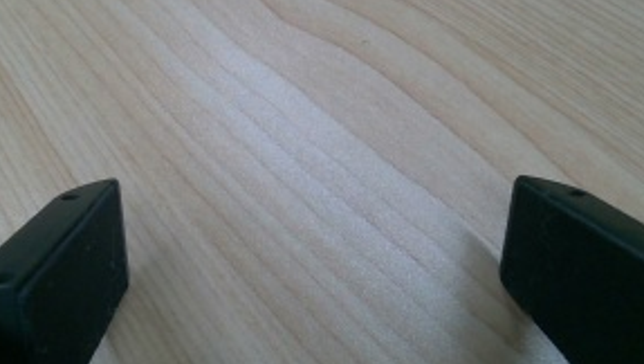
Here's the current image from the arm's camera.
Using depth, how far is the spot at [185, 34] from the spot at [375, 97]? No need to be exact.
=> 2 in
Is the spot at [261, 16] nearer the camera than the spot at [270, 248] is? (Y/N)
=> N
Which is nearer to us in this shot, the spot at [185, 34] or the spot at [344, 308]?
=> the spot at [344, 308]
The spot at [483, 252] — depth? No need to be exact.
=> 4 in
